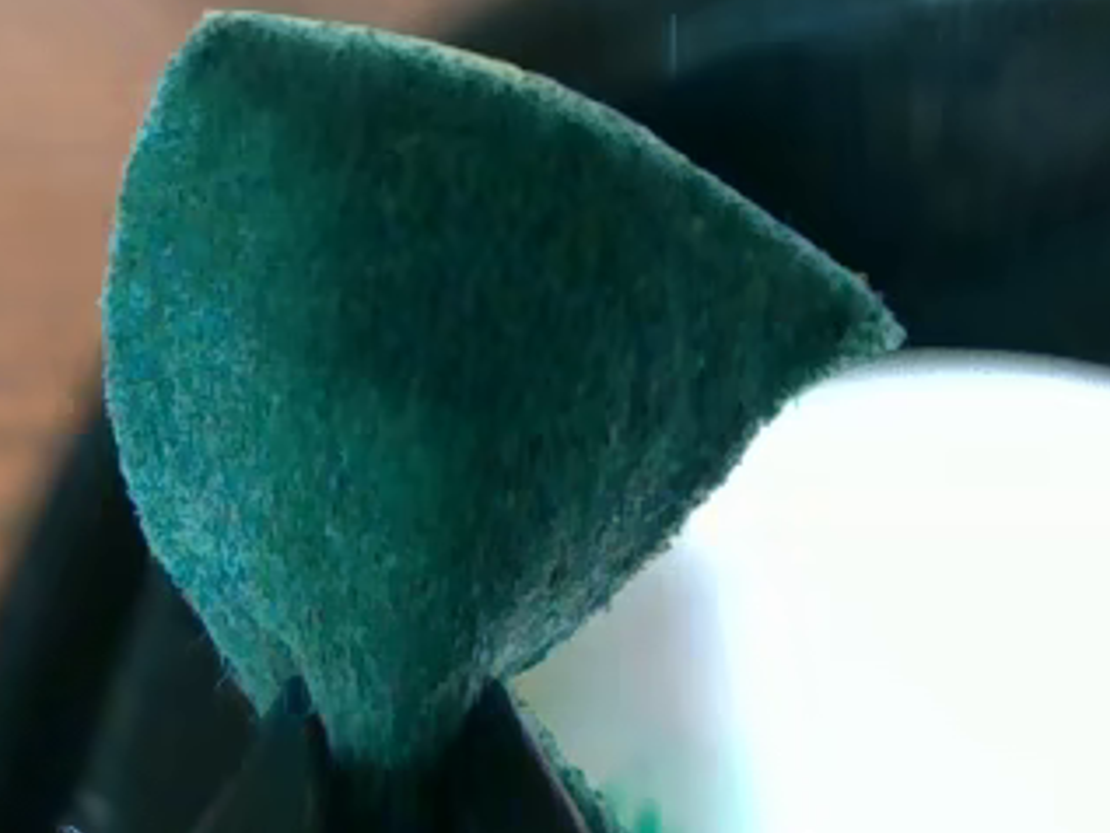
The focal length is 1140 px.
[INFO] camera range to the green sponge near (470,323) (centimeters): 8
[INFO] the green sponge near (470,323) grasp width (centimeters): 5
